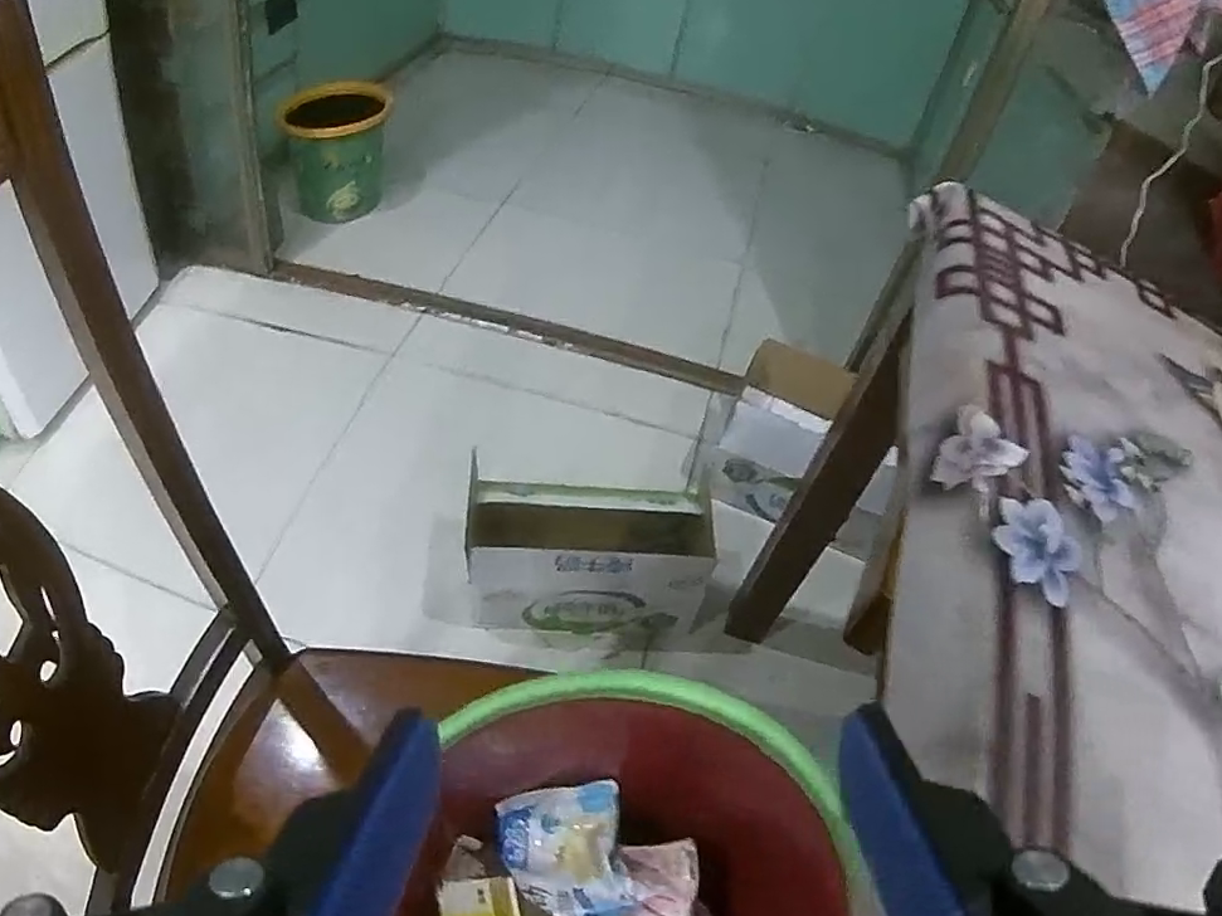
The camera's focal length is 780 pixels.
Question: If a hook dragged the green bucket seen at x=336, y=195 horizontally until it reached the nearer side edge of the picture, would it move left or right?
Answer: left

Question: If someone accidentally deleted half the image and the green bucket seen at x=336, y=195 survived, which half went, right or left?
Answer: right

